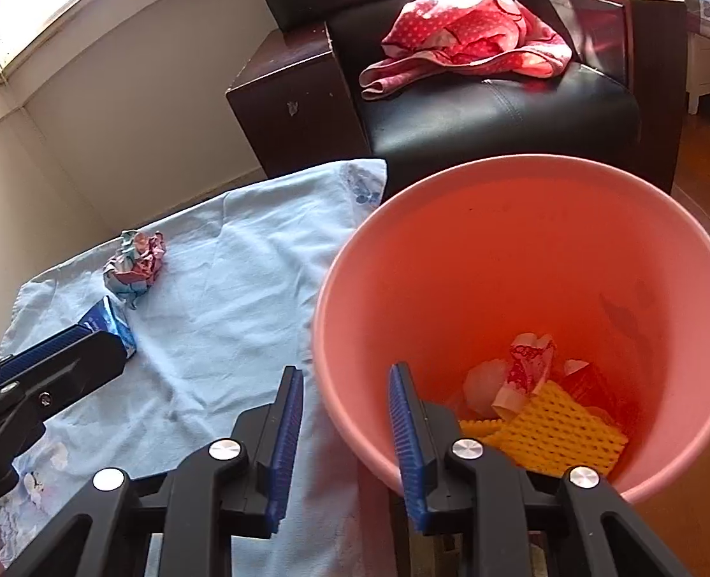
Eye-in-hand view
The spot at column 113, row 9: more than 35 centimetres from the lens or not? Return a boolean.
True
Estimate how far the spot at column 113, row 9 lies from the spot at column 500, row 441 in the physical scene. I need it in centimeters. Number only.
141.4
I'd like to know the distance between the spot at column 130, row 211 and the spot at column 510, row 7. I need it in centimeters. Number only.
151.3
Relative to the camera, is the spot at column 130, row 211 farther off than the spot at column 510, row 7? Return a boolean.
True
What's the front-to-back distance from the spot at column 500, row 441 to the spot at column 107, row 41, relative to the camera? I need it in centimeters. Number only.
65.5
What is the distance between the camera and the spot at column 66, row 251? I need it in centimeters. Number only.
115.9
